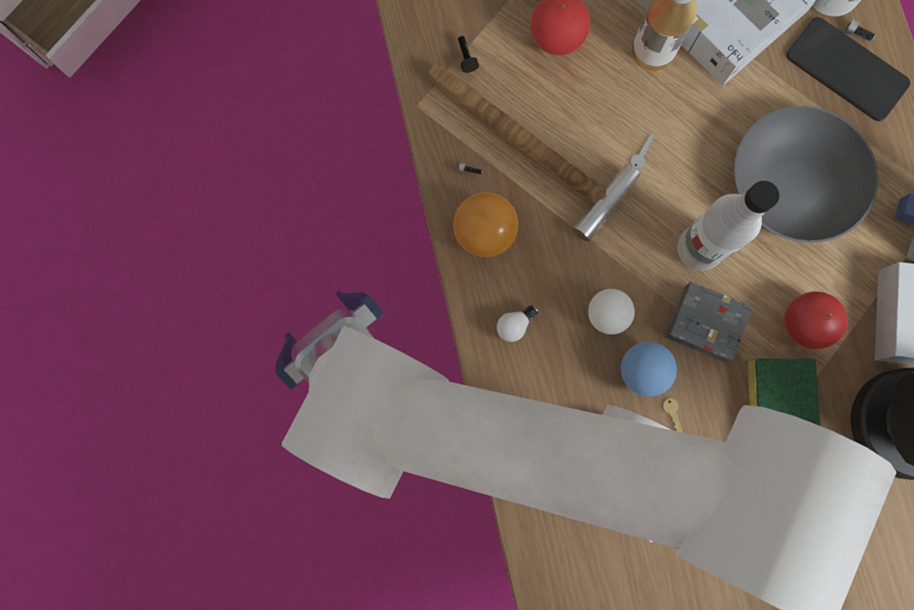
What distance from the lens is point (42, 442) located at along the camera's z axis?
1831 mm

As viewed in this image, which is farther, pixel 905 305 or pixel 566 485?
pixel 905 305

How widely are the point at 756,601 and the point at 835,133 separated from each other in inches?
23.58

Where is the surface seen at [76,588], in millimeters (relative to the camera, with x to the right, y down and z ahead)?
(-823, 613, 1778)

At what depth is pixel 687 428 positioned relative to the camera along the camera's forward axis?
1027mm

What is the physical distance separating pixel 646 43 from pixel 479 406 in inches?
25.41

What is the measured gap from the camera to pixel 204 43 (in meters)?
1.99

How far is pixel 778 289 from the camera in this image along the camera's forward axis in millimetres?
1055

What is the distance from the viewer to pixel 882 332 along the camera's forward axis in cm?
102.7

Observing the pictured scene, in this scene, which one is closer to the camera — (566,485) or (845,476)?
(845,476)

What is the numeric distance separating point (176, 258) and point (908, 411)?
1532 millimetres

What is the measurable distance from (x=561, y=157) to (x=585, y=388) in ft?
0.98

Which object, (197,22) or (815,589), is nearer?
(815,589)

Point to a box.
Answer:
[709,322]

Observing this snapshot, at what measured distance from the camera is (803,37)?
1104 mm

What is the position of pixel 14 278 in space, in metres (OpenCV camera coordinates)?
(-1.020, -0.062, 1.895)

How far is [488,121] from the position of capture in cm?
107.8

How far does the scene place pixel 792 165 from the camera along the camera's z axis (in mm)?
1078
